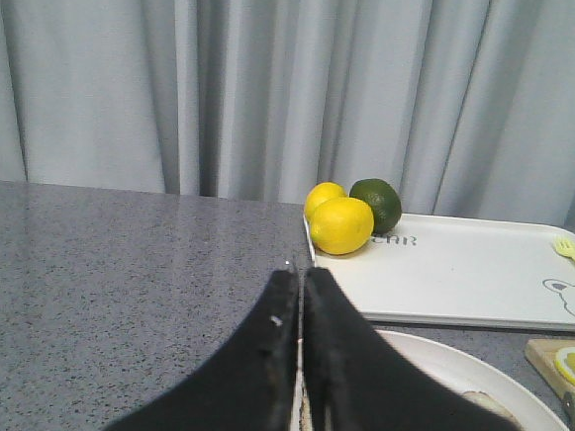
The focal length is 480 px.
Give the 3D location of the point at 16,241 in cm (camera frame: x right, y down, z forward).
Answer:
(-29.2, 2.8, 53.7)

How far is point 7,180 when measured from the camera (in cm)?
72.2

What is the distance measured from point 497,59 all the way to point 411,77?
12.4 cm

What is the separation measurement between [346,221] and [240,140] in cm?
26.6

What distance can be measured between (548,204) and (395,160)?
26.9cm

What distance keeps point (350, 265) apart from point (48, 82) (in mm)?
496

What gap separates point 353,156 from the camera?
0.729 metres

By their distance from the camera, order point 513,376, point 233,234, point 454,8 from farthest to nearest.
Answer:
point 454,8 → point 233,234 → point 513,376

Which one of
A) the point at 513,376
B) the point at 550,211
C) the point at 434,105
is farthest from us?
the point at 550,211

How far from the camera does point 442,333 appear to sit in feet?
1.413

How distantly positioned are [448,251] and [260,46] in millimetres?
384

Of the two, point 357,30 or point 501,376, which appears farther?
point 357,30

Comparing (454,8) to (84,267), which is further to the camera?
(454,8)

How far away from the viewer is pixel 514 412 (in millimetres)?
319

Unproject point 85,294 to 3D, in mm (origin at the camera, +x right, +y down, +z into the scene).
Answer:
(-180, 70, 446)

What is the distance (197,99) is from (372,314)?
16.73 inches

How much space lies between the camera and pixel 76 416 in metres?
0.311

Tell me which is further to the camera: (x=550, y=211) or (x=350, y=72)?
(x=550, y=211)

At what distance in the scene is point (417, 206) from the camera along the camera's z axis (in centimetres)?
74.8

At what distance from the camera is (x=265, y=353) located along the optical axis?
8.0cm

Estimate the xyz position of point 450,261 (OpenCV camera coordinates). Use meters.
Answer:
(0.193, 0.054, 0.575)

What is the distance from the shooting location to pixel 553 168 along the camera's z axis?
74.7 centimetres

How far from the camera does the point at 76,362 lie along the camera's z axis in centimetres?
35.9
